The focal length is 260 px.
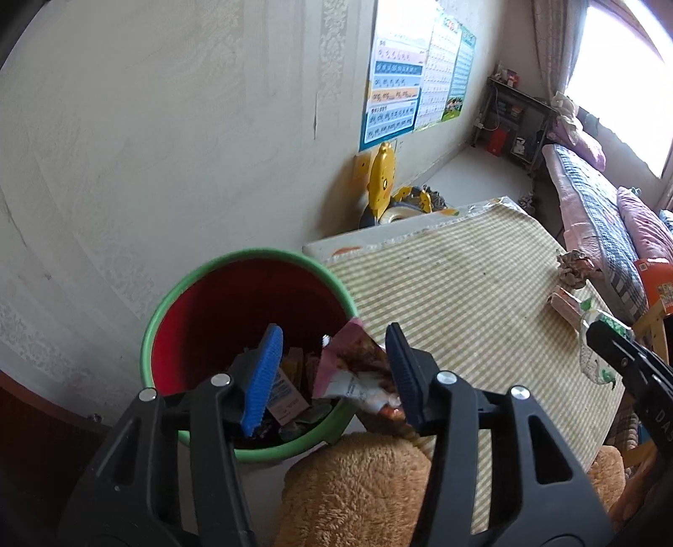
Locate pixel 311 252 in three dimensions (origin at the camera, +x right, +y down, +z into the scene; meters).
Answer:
(-0.032, -0.017, 0.362)

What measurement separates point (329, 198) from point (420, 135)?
633 mm

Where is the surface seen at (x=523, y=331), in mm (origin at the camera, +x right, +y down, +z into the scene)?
(271, 96, 290)

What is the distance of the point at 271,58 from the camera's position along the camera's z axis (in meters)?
0.327

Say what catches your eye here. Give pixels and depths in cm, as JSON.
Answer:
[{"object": "green-rimmed red bin", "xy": [248, 256], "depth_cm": 31.1}, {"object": "pink snack wrapper", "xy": [353, 370], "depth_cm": 13.9}, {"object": "brown plush", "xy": [358, 484], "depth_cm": 14.3}]

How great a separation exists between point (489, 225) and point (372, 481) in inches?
18.51

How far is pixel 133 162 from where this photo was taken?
0.851 feet

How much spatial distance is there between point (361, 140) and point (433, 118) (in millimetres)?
621

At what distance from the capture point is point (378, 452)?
173 mm

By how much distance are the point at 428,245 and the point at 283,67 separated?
40.1 cm

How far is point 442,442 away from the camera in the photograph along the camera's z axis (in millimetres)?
49

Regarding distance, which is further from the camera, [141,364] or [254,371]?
[141,364]

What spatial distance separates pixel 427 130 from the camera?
3.439 ft

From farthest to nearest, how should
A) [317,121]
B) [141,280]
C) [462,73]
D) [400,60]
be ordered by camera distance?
[462,73] → [400,60] → [317,121] → [141,280]

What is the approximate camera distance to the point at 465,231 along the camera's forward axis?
42.2cm

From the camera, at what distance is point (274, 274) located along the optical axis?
32.3 centimetres

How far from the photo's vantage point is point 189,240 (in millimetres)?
421

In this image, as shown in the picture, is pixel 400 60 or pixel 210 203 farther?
pixel 400 60
